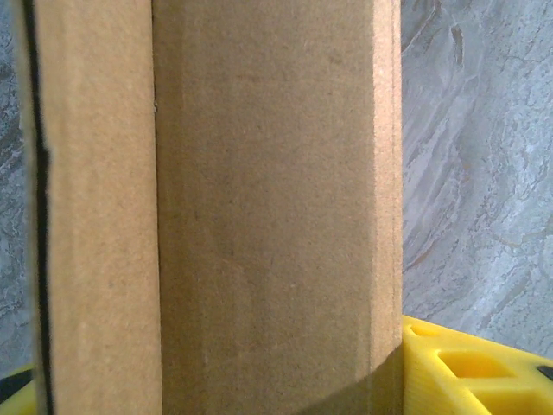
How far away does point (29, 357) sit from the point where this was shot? Maybe 27 centimetres.
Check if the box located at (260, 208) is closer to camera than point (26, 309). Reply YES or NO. YES
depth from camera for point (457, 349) Approximately 7 centimetres.
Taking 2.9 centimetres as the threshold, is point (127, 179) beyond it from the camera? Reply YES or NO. YES
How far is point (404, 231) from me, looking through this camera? I'd say 22 centimetres.
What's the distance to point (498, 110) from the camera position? Roughly 21 centimetres from the viewpoint.
